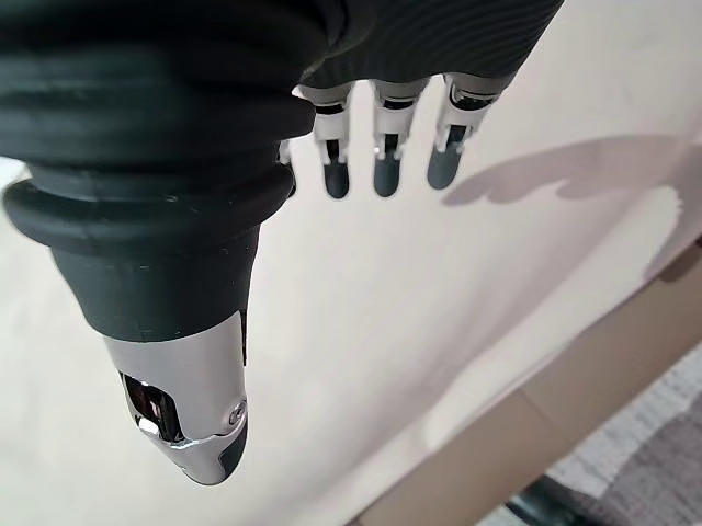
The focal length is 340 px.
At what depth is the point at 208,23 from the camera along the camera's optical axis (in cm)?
4.3

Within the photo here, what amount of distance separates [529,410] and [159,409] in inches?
14.71

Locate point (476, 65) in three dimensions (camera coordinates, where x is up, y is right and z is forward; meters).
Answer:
(0.066, 0.044, 0.107)

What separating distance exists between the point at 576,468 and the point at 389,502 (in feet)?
1.145

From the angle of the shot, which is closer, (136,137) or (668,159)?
(136,137)

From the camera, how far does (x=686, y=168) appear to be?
0.795 ft

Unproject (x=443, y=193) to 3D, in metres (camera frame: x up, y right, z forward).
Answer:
(0.058, 0.074, 0.233)

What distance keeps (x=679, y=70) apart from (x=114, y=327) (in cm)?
34.6

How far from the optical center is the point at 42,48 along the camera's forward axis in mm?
37

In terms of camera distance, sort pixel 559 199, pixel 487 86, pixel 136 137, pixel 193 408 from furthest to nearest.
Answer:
pixel 559 199
pixel 487 86
pixel 193 408
pixel 136 137

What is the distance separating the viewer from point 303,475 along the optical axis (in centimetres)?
25.5

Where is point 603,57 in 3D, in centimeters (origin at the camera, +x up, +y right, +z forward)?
(15.0, 18.1, 23.0)

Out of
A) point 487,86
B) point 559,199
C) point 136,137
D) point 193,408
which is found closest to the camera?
point 136,137

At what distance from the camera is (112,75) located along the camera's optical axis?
1.56 inches

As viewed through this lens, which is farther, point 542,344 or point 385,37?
point 542,344

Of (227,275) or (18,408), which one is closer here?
(227,275)

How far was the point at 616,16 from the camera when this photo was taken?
0.767 ft

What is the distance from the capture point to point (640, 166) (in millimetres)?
230

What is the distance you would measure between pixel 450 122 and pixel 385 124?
0.090 ft

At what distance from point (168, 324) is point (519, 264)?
9.34 inches

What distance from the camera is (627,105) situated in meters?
0.225

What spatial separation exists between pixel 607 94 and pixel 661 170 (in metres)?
0.066

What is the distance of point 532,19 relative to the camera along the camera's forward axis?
0.090 metres
